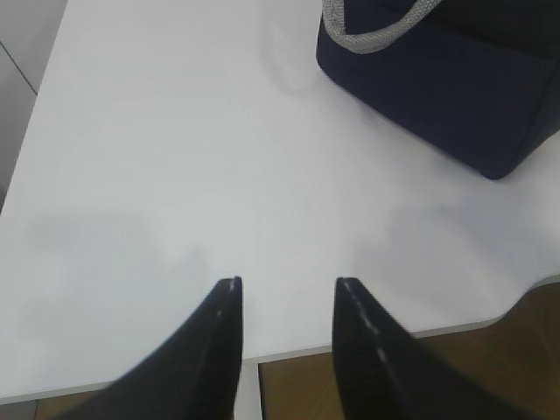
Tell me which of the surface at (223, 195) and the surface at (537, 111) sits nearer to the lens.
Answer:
Going with the surface at (537, 111).
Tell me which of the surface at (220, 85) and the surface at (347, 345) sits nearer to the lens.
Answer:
Going with the surface at (347, 345).
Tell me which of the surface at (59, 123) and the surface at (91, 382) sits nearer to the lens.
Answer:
Going with the surface at (91, 382).
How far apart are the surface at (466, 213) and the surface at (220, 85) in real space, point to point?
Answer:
Roughly 0.269 m.
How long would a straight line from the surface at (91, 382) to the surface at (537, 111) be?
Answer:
I'd say 0.349 m.
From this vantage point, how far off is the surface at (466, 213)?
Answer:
Close to 0.336 m.
